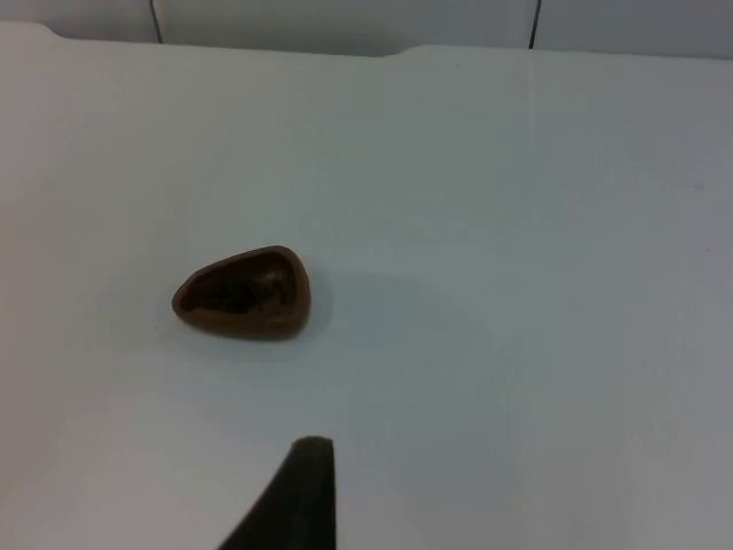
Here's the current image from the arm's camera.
[request] Find the distance between pixel 619,413 and the camera.
[reply] 17.5in.
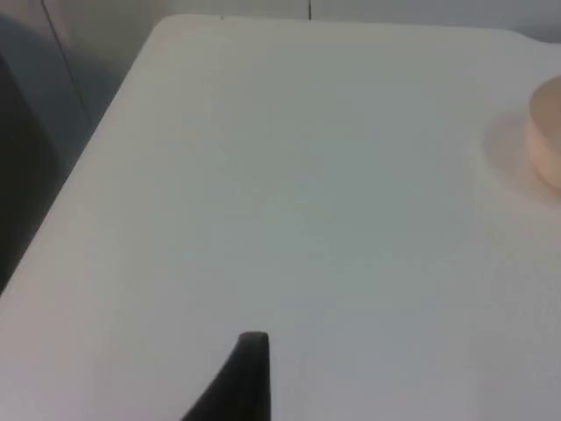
[request] Find the distance between pixel 150,290 and the camera.
[reply] 18.4in.
